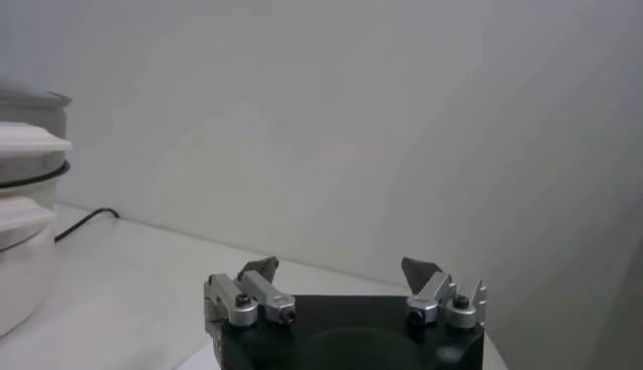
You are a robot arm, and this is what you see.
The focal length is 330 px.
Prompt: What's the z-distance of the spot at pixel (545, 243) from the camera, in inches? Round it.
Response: Somewhere near 21 inches.

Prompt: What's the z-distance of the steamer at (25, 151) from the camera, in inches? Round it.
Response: Somewhere near 9 inches.

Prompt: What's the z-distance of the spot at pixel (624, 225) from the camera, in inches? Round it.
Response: Somewhere near 20 inches.

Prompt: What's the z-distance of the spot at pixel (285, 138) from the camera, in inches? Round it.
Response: Somewhere near 23 inches.

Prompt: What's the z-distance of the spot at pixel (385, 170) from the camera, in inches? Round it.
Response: Somewhere near 22 inches.

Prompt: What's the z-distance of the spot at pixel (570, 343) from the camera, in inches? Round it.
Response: Somewhere near 22 inches.

